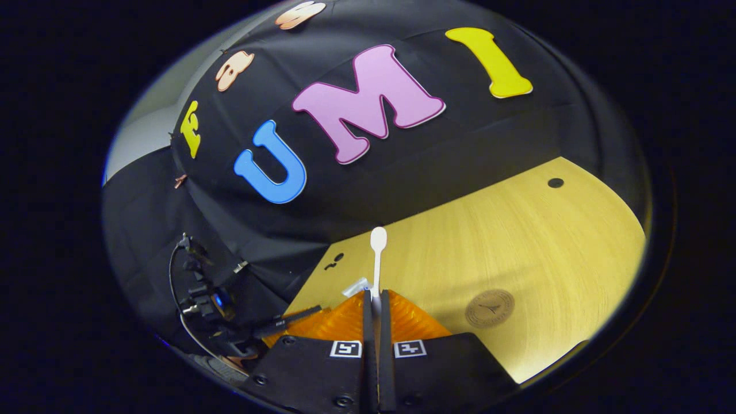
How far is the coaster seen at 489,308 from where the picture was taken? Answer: That's 0.225 m.
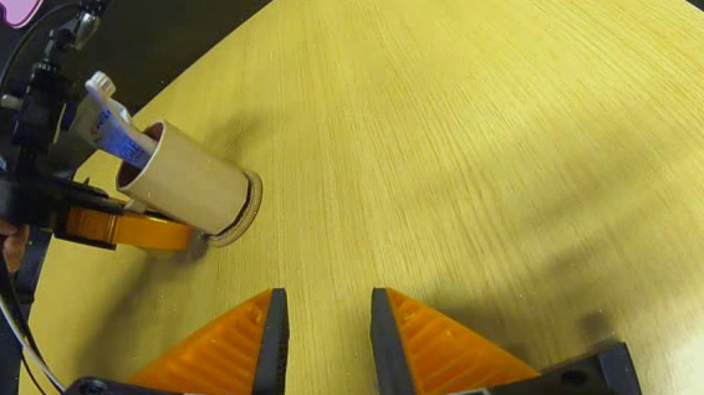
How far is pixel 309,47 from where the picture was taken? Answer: That's 0.437 m.
